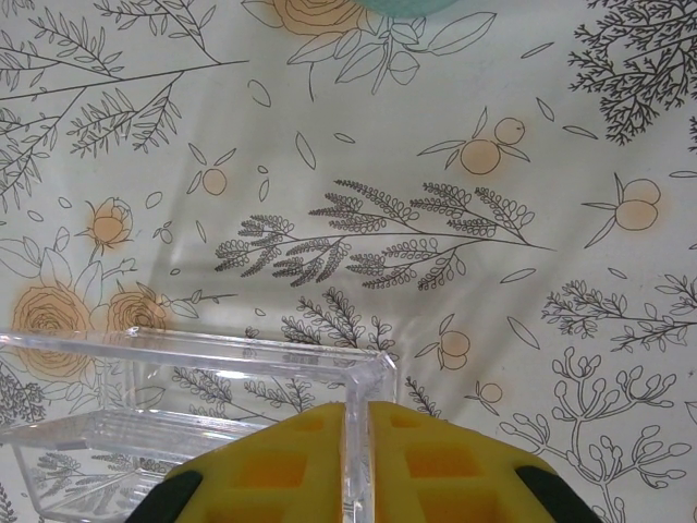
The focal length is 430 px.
point (559, 179) vs point (28, 279), which is further away

Point (28, 279).

For this photo, is point (513, 21) or point (394, 433) closer to the camera?

Point (394, 433).

Find the depth of point (49, 241). Answer in cm.

16.8 cm.

